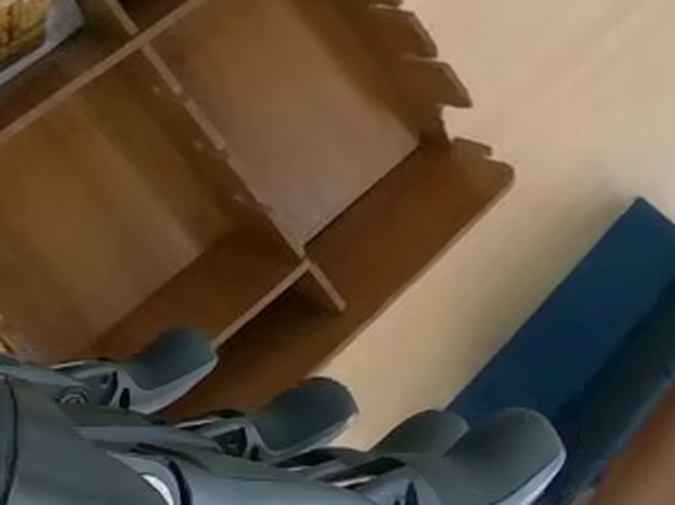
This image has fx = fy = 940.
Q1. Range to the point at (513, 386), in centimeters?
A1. It's roughly 60.7 centimeters from the lens.

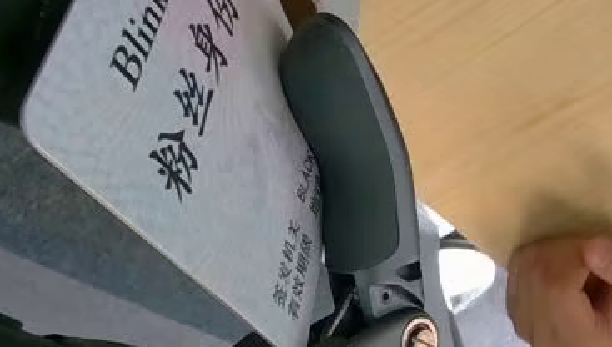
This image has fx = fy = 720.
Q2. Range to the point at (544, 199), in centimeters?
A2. It's roughly 40.0 centimeters from the lens.

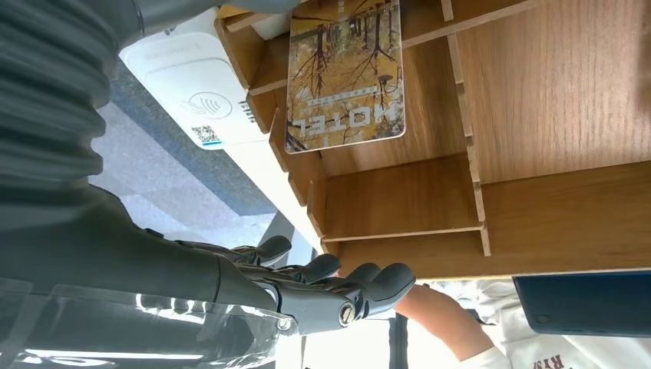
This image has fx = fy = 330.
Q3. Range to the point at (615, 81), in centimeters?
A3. It's roughly 16.8 centimeters from the lens.

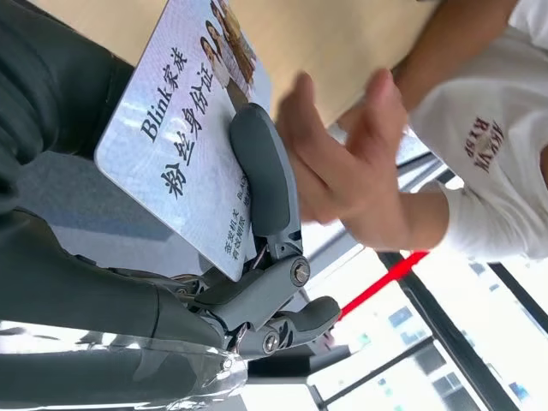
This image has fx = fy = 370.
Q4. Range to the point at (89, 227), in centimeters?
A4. It's roughly 155.4 centimeters from the lens.

